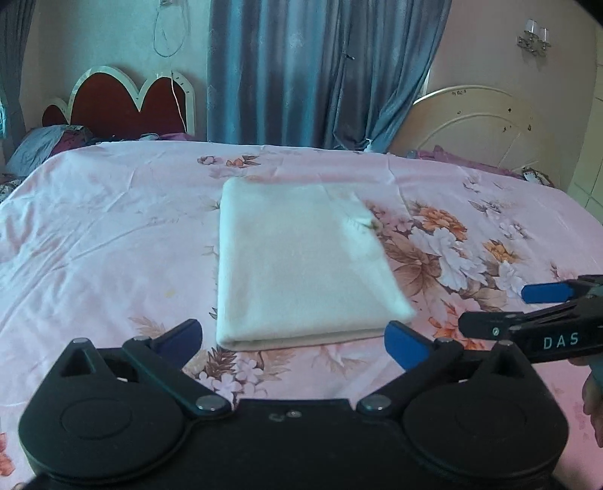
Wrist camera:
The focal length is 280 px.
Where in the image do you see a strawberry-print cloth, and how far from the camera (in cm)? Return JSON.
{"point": null, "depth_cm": null}
depth from camera for the bed near 94,226
Use cm. Return JSON.
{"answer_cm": 34.4}
Given the point at 136,115 and the point at 263,20, return the one farther from the camera. Return JSON.
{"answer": "point at 136,115"}
How far from the point at 360,63 is the point at 386,58, in cm? Return JSON.
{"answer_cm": 16.6}
I'd like the distance from the camera to the cream-white garment. Use cm. Return JSON.
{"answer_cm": 28.3}
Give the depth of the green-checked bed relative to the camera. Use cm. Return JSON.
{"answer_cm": null}
